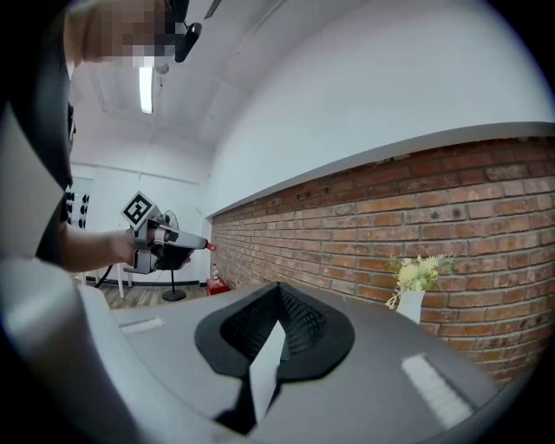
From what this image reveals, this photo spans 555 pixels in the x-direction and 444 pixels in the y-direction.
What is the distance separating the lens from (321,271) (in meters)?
0.609

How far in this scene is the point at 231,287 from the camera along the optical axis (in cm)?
144.9

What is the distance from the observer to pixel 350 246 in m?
0.520

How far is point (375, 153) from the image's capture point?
1.251 ft

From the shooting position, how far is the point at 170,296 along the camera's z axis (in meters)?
1.558

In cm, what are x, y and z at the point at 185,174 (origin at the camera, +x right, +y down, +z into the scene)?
(-194.9, -88.8, 224.3)

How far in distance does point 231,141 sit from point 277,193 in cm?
137.4

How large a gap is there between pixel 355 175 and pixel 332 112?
0.319m

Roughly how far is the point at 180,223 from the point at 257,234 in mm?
2023

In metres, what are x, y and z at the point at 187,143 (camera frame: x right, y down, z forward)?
(-2.027, -1.631, 2.260)

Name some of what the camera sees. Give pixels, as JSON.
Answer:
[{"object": "ceiling strip lamp", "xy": [146, 88]}]

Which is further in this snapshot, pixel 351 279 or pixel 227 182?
pixel 227 182

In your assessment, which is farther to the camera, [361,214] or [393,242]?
[361,214]

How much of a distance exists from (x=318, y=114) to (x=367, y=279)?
31.48 inches

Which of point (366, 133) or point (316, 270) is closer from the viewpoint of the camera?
point (366, 133)

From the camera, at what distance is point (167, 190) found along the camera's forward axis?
6.657ft

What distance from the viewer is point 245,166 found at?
110.9 cm

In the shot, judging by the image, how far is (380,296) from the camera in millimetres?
390
